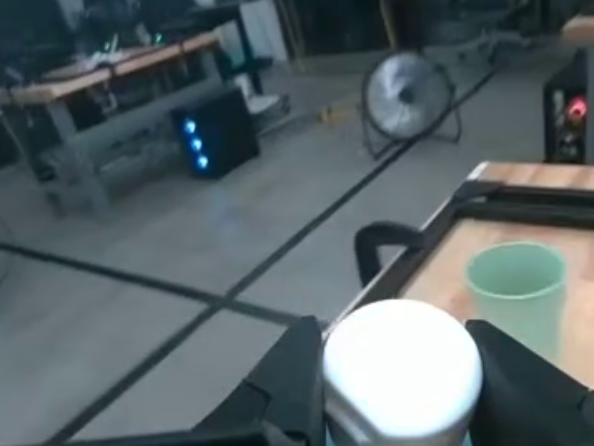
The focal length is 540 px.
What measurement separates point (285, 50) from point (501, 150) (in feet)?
9.499

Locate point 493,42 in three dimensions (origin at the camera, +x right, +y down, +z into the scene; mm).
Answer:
(1646, -1513, 4402)

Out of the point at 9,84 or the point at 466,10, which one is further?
the point at 466,10

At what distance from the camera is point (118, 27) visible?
405.1 centimetres

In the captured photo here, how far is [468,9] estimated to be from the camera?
4373mm

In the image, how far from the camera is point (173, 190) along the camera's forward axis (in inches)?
149.16

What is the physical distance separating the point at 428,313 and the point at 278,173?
138.53 inches

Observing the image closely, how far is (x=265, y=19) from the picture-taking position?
16.718ft

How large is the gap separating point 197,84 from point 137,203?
3.115 ft

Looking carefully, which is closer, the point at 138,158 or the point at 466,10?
the point at 138,158

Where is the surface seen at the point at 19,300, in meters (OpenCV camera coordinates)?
(-1.379, 0.394, 2.890)

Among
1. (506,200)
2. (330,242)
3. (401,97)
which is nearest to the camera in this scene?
(506,200)

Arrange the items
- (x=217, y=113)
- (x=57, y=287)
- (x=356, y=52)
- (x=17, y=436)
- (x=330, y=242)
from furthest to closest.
(x=356, y=52) > (x=217, y=113) > (x=57, y=287) > (x=330, y=242) > (x=17, y=436)

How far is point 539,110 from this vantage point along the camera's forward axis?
3.438 metres

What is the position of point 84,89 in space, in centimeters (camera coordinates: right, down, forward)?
(-121.9, -77.3, 336.7)

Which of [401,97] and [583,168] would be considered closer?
[583,168]

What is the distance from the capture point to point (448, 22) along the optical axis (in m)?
4.515

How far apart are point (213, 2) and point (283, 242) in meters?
2.213

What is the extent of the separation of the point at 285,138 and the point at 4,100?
5.886 ft

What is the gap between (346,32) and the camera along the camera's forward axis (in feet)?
16.781

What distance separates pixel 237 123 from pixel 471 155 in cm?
162.9

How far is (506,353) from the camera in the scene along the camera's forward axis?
85 millimetres

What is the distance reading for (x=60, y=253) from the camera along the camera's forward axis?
3.317 metres
